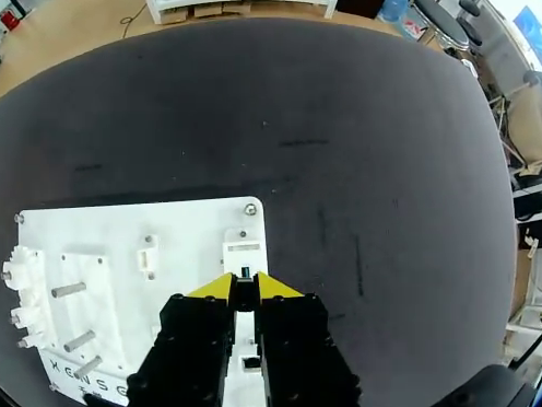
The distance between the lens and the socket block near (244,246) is 157 mm.
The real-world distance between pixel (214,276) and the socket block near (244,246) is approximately 40 mm.
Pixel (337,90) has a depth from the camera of 214 mm.
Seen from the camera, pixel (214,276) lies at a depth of 171 mm.
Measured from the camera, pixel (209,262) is 172 mm away.
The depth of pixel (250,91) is 203 mm.
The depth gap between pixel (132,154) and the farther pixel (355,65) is 39 mm.
